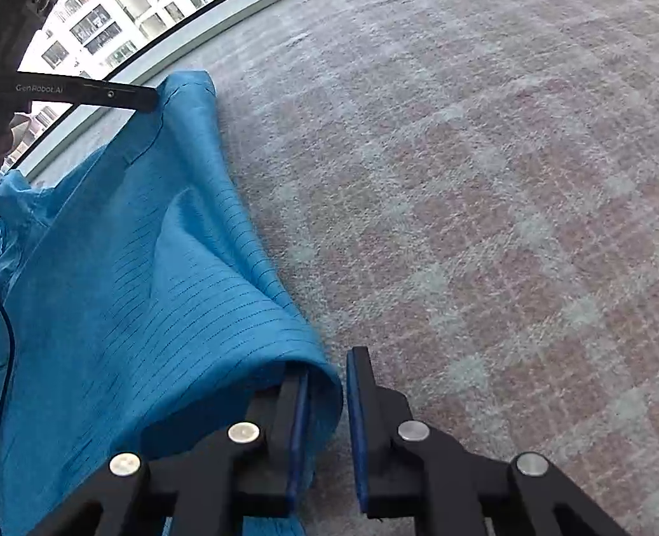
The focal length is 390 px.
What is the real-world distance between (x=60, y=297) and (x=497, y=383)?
26.8 cm

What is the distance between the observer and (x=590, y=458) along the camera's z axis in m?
0.100

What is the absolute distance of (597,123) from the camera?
15.1 cm

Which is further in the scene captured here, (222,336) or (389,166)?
(389,166)

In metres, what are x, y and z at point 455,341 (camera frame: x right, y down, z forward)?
(0.047, 0.028, 0.139)

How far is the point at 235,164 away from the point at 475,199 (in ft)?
0.485

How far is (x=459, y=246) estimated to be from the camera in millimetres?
155

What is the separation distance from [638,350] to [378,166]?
14.7cm

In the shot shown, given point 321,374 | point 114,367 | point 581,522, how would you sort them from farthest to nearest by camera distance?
point 114,367
point 321,374
point 581,522

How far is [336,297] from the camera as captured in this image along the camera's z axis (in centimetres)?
16.7

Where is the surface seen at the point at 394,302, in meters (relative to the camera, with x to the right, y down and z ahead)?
(0.026, 0.014, 0.156)

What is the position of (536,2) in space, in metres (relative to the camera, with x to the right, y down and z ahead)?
(0.152, -0.192, 0.206)

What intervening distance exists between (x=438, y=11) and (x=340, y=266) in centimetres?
21.4

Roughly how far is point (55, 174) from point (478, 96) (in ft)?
1.474

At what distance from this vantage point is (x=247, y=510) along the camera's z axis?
0.217 feet

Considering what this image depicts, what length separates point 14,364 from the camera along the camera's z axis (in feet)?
0.707

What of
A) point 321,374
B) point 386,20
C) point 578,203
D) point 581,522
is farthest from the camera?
point 386,20

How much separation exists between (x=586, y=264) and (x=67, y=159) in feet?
1.627

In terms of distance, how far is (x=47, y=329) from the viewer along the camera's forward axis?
0.718 feet

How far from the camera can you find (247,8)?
338 mm

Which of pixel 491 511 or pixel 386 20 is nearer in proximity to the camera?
pixel 491 511

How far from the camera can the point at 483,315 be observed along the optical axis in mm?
139
